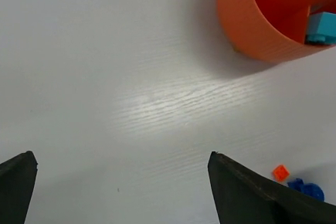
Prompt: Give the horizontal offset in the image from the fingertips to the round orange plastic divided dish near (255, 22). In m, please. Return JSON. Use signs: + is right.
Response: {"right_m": 0.131}

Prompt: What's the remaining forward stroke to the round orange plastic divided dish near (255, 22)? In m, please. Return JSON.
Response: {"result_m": 0.191}

